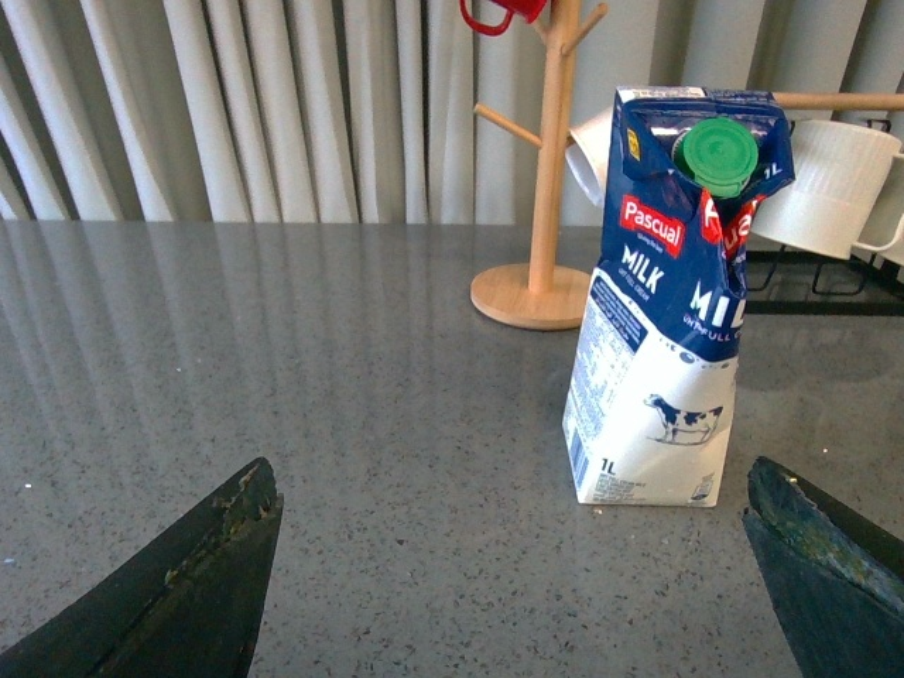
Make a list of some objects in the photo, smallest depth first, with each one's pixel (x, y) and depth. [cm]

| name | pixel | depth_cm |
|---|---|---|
| blue milk carton | [649, 411] | 25.6 |
| white mug | [588, 158] | 43.4 |
| white mug | [842, 170] | 43.5 |
| wooden mug tree | [541, 293] | 51.6 |
| white curtain | [218, 110] | 66.0 |

